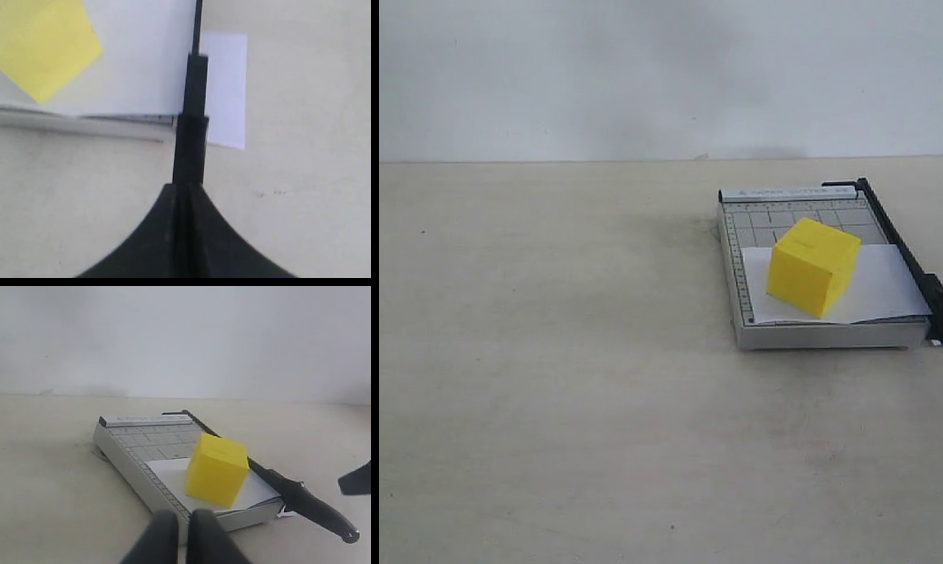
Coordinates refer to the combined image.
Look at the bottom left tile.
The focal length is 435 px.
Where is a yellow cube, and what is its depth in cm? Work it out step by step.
Pixel: (217, 470)
Opposite edges: (206, 501), (229, 440)
Apparent size = sqrt((229 - 206)^2 + (501 - 440)^2) = 65 px
True size ≈ 8.2 cm
Distance = focal length * true size / apparent size = 435 * 8.2 / 65 = 54.9 cm
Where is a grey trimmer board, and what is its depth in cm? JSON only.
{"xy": [131, 436], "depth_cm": 61.0}
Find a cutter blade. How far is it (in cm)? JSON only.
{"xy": [313, 509], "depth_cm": 57.1}
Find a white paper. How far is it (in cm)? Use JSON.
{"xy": [173, 470], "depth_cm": 56.8}
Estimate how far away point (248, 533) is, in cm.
56.8
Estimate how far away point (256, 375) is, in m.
0.98
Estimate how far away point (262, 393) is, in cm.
103.5
